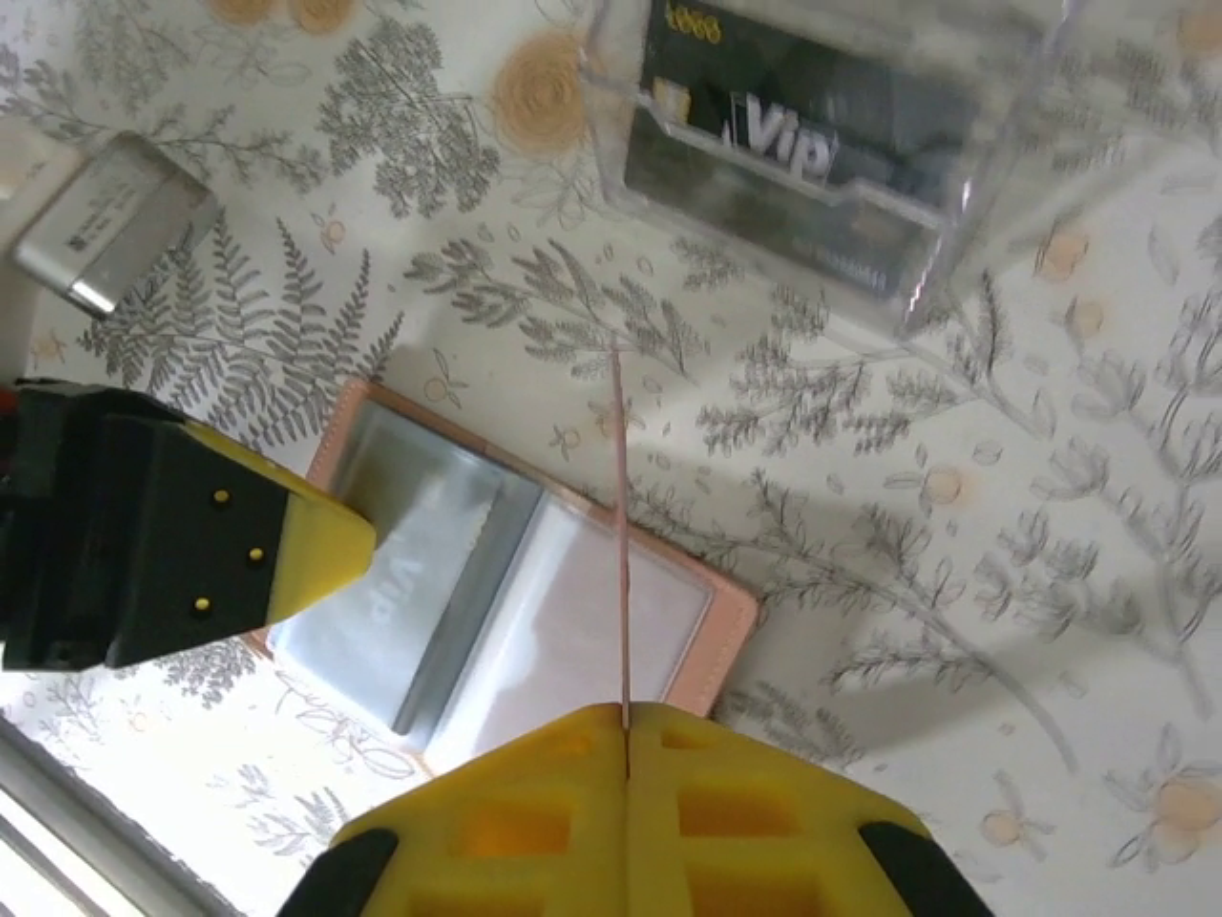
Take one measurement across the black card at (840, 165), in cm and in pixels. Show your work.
True span ~ 7.7 cm
Edges: (661, 106), (943, 200)
Apparent span = sqrt((943 - 661)**2 + (200 - 106)**2) = 297 px
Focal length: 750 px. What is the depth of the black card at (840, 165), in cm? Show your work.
Depth = focal length * true span / apparent span = 750 * 7.7 / 297 = 19.4 cm
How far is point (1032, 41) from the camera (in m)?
0.20
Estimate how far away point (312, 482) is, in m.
0.26
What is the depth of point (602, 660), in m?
0.21
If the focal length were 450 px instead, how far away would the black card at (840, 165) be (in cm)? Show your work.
Depth = focal length * true span / apparent span = 450 * 7.7 / 297 = 11.7 cm
